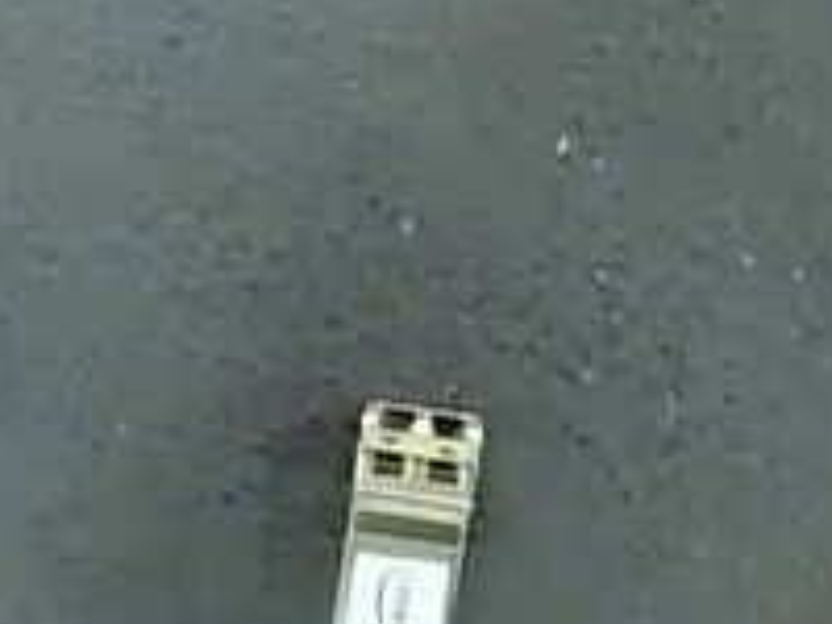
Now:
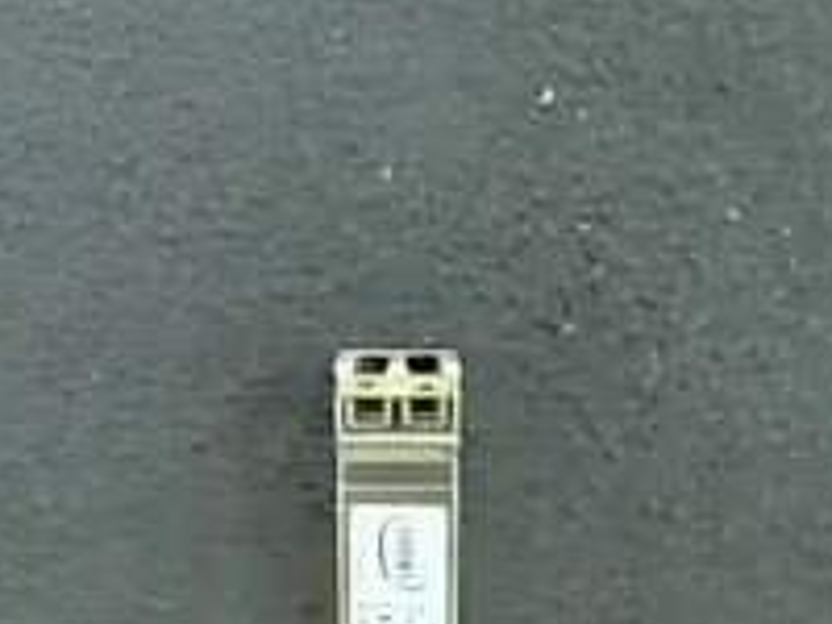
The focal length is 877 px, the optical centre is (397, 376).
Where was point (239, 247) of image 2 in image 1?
[262, 299]
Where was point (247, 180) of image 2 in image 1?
[269, 233]
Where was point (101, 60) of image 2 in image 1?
[122, 112]
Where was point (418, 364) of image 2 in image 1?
[441, 424]
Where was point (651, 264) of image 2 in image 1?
[666, 310]
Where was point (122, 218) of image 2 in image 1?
[146, 270]
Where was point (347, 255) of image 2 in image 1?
[369, 307]
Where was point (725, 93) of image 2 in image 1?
[737, 137]
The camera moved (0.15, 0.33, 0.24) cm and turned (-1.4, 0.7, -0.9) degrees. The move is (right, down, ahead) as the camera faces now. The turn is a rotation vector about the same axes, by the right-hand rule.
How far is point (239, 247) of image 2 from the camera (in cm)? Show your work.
In image 1: (262, 299)
Lens distortion: small
With the camera's turn undone = (262, 299) rotated by (1.4, -0.7, 0.9) degrees = (252, 275)
Shift in y = 275 - 247 = 28 px
Pixels from centre = 275 - 376 = -101 px
Depth = (focal length * move down - pixels from centre * move ahead) / shift = (877 * 0.33 - (-101) * 0.24) / 28 = (289.41 - (-24.24)) / 28 = 313.65 / 28 = 11.2 cm
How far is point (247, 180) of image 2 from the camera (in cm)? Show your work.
In image 1: (269, 233)
Lens distortion: small
With the camera's turn undone = (269, 233) rotated by (1.4, -0.7, 0.9) degrees = (260, 209)
Shift in y = 209 - 180 = 29 px
Pixels from centre = 209 - 376 = -167 px
Depth = (focal length * move down - pixels from centre * move ahead) / shift = (877 * 0.33 - (-167) * 0.24) / 29 = (289.41 - (-40.08)) / 29 = 329.49 / 29 = 11.4 cm
